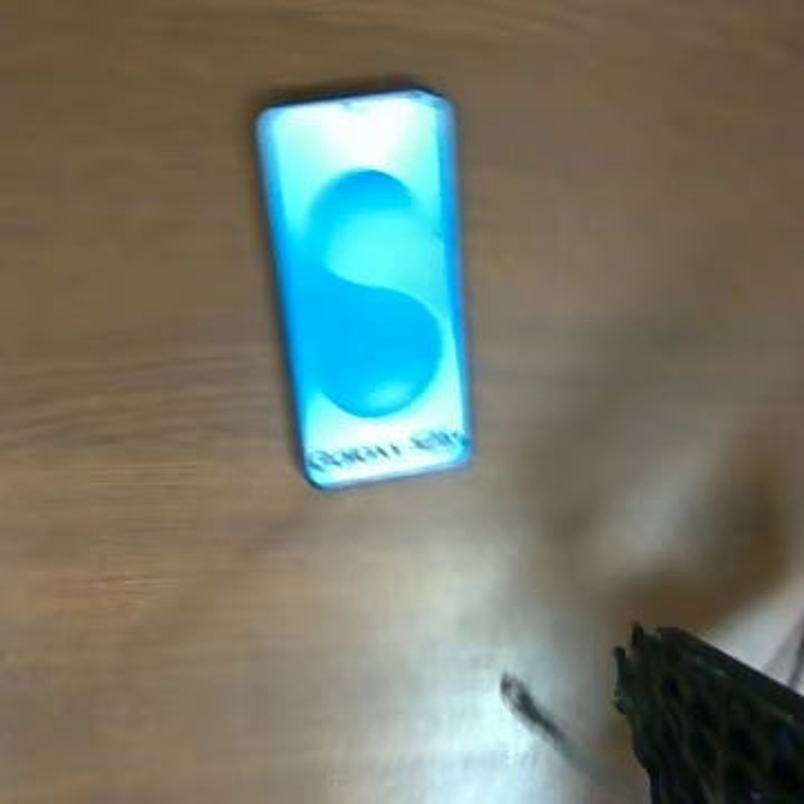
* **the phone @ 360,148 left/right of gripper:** Right
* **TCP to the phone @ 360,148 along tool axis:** 9.1 in
